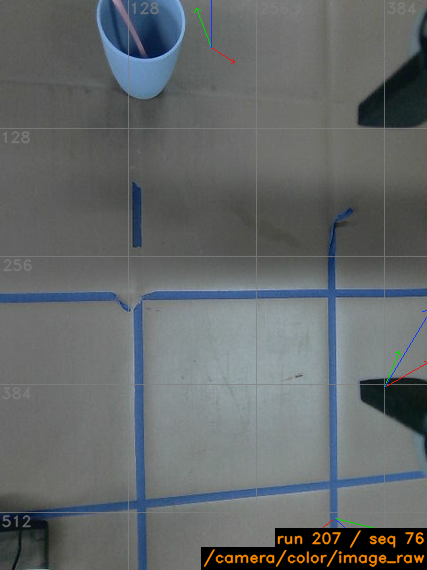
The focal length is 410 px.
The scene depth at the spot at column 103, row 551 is 18.3 inches.
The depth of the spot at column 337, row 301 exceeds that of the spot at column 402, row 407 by 15.8 inches.
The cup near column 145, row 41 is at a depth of 17.8 inches.
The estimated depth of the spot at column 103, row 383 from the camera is 18.3 inches.
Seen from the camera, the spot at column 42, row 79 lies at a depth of 17.8 inches.
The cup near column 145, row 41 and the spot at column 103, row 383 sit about 15.0 inches from each other.
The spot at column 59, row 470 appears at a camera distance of 17.9 inches.
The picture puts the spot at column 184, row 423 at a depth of 19.0 inches.
